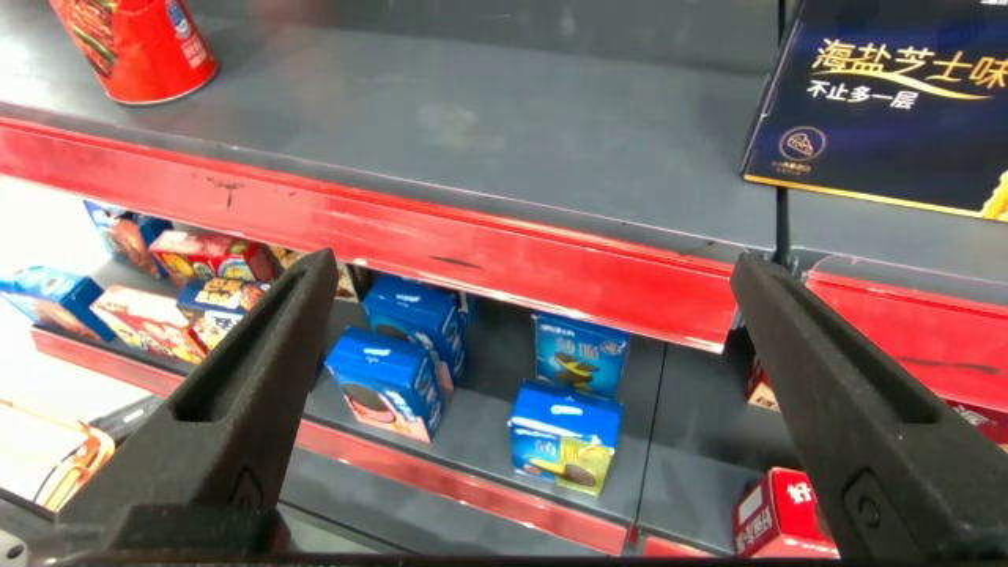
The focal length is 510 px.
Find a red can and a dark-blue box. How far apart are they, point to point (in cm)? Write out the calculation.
Red can: pixel (137, 38), depth ≈ 29.3 cm
Dark-blue box: pixel (564, 422), depth ≈ 49.4 cm
Gap across the image ≈ 38.8 cm
Depth gap = 49.4 - 29.3 = 20.1 cm
Straight-line distance = sqrt(gap across the image^2 + depth gap^2) = sqrt(38.8^2 + 20.1^2) = 43.7 cm
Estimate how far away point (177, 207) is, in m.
0.32
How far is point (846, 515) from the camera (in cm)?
8.0
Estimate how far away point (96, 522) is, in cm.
5.8
